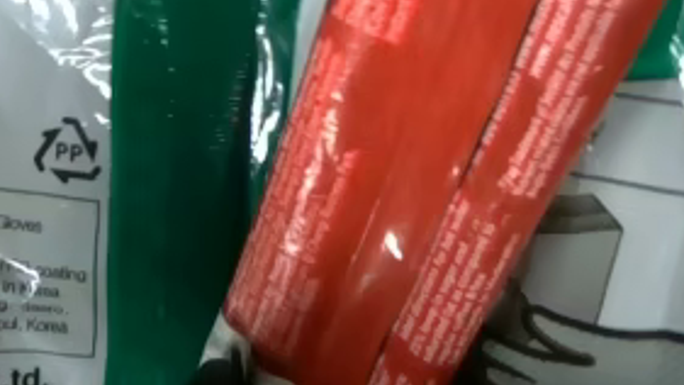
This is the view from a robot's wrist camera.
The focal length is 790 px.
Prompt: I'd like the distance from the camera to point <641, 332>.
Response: 8.6cm

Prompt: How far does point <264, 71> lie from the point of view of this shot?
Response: 8.6cm

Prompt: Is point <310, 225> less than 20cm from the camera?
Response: yes

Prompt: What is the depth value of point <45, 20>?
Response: 8.5cm

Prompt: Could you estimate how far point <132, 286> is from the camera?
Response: 9.7cm

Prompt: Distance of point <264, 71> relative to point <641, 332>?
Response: 4.9cm

